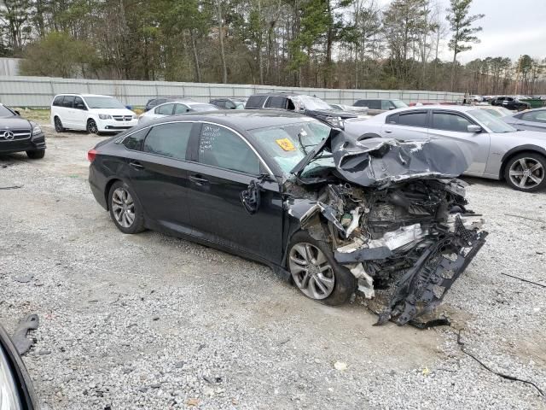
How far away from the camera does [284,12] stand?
43.0 meters

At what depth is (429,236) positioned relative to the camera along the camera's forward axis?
360 cm

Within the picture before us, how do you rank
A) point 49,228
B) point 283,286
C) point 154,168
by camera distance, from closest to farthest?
1. point 283,286
2. point 154,168
3. point 49,228

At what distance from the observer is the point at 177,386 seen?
2.78 metres

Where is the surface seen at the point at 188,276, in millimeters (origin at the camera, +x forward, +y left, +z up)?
(4363, 875, -734)

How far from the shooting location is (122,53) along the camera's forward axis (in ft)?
124

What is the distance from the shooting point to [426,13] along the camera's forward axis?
49.5 meters

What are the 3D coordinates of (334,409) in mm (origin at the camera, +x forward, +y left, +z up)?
(2588, -378, -1249)

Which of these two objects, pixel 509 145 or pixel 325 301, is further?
pixel 509 145

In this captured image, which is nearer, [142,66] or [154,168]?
[154,168]

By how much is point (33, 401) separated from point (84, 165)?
9.61 metres

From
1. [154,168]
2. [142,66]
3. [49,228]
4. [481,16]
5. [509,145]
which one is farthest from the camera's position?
[481,16]

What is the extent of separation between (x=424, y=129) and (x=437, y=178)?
563cm

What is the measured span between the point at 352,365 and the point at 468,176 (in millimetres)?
7225

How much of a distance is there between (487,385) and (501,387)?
0.08m

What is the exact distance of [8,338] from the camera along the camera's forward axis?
2092 mm

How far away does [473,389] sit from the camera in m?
2.72

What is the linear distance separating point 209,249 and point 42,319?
6.28 ft

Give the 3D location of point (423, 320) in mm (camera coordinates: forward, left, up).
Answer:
(3475, -1236, -949)

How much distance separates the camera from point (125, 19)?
124 feet

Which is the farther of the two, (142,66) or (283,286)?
(142,66)

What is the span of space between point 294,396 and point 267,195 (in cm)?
178

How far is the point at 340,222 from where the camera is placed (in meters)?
3.46
